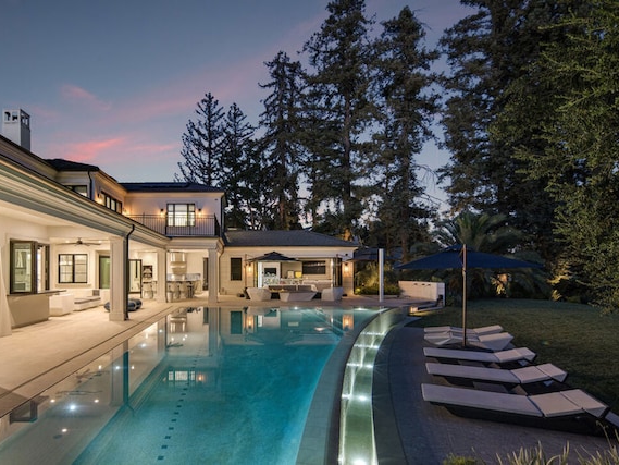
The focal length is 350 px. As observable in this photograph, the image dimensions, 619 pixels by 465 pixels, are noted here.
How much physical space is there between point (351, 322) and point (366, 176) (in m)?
18.2

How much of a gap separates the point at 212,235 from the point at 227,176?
77.7 feet

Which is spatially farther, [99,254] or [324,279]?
[324,279]

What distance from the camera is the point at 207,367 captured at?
7.59 m

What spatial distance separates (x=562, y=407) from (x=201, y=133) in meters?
43.2

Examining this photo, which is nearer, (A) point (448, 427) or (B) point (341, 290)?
(A) point (448, 427)

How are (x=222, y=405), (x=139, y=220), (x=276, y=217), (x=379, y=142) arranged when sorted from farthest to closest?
(x=276, y=217) → (x=379, y=142) → (x=139, y=220) → (x=222, y=405)

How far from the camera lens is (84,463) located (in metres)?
3.93

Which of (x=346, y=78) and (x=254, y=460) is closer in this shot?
(x=254, y=460)

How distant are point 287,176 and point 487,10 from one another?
22.0m

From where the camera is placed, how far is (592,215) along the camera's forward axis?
461cm

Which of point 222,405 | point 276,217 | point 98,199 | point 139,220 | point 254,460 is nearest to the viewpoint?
point 254,460

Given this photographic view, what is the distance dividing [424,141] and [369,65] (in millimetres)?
7759

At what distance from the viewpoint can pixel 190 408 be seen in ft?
17.7

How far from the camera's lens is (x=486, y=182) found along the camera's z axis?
82.2ft

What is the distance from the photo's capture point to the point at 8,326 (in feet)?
32.4

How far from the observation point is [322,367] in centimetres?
758

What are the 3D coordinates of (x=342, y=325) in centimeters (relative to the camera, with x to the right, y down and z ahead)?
(116, 324, 1222)

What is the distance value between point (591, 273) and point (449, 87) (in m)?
25.3

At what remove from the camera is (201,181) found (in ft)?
137

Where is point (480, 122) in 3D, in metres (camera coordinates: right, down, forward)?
(12.91, -8.30, 25.85)

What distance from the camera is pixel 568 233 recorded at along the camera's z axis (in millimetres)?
5216

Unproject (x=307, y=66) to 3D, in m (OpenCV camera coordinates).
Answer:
(-0.18, -16.44, 34.83)
